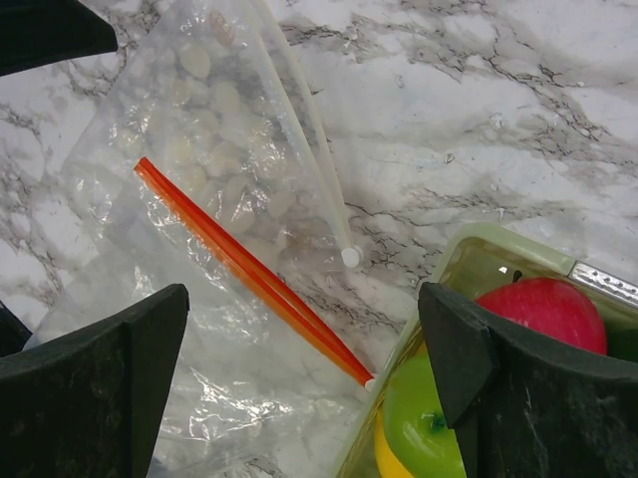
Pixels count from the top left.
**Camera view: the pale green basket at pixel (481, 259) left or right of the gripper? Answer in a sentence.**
I'd say right.

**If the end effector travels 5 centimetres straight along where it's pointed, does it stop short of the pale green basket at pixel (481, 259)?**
Yes.

